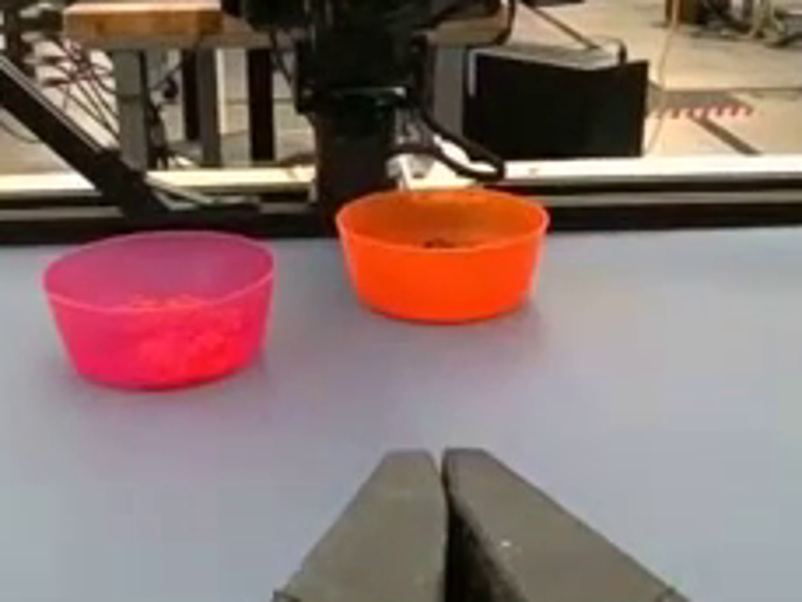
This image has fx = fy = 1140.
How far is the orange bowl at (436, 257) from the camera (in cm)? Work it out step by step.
True size: about 10.1 cm
Edge pixels: (348, 255), (537, 255)
Size in pixels = 537 - 348 = 189 px
Depth = focal length * true size / size in pixels = 1140 * 10.1 / 189 = 60.9 cm
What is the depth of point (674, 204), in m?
0.742
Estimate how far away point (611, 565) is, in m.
0.080
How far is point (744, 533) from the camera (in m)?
0.409
